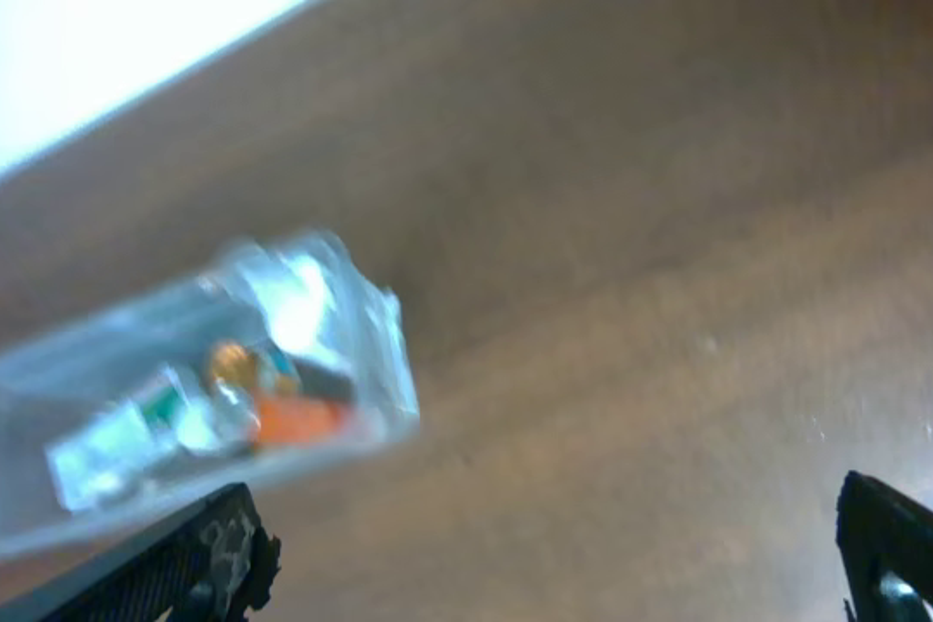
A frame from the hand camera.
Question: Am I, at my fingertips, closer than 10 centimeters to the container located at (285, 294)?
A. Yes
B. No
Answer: B

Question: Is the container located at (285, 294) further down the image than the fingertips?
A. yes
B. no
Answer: B

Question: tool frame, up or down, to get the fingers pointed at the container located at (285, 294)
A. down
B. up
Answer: A

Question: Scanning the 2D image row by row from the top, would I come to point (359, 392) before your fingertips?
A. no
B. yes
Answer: B

